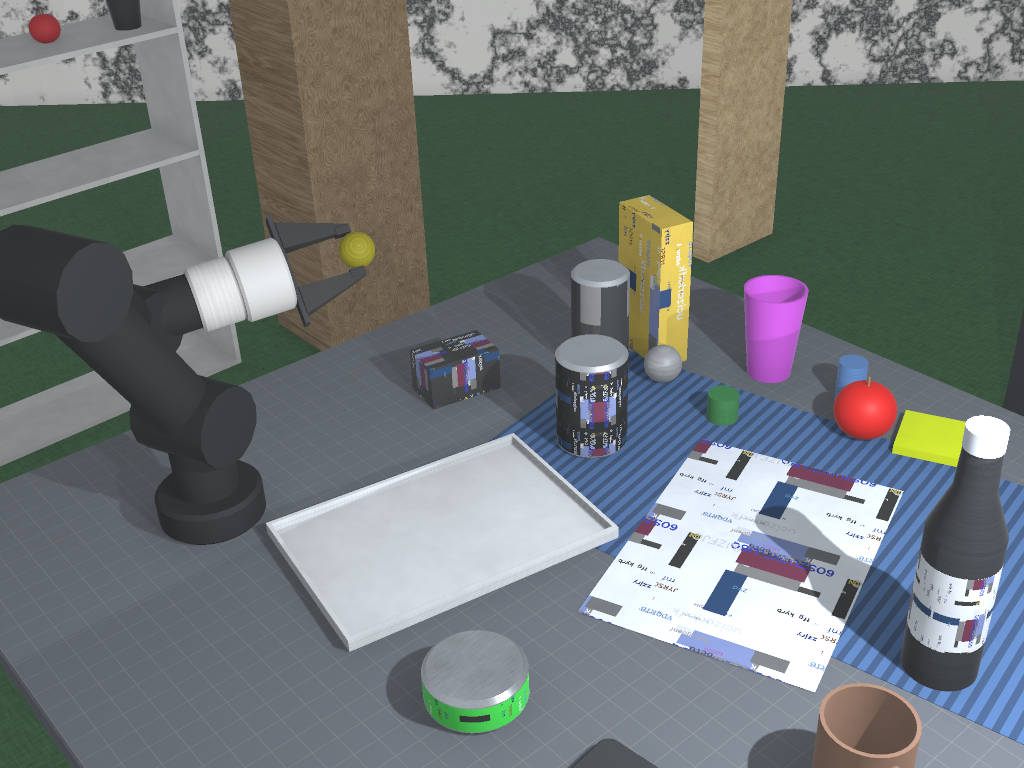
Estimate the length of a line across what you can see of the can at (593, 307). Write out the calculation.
Physical size ≈ 6.3 cm
Edges: (571, 307), (628, 307)
Size in the image = 628 - 571 = 57 px
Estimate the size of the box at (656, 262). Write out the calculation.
Physical size ≈ 16.5 cm
Edges: (656, 199), (656, 345)
Size in the image = 345 - 199 = 146 px
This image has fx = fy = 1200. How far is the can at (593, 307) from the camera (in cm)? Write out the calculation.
Depth = focal length · physical size / size in the image = 1200 · 6.3 / 57 = 132.6 cm
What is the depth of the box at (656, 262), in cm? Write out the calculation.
Depth = focal length · physical size / size in the image = 1200 · 16.5 / 146 = 135.6 cm
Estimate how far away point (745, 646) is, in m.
1.00
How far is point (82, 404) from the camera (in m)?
2.73
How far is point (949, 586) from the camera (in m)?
0.90
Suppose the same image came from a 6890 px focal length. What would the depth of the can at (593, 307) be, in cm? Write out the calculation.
Depth = focal length · physical size / size in the image = 6890 · 6.3 / 57 = 761.5 cm
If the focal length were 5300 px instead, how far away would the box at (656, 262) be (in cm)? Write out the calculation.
Depth = focal length · physical size / size in the image = 5300 · 16.5 / 146 = 599.0 cm
